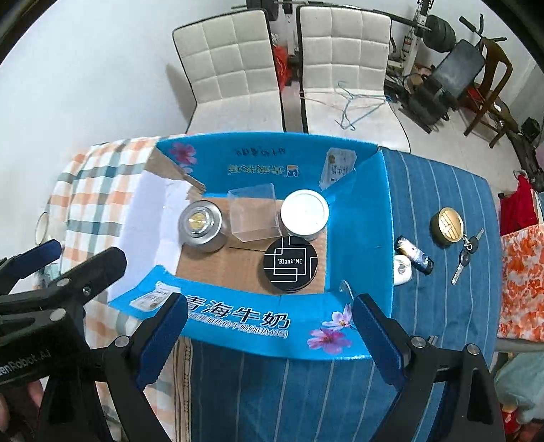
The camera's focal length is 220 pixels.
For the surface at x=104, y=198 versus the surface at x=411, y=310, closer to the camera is the surface at x=411, y=310.
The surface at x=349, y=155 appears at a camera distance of 270 mm.
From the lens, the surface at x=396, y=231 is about 322 mm away.
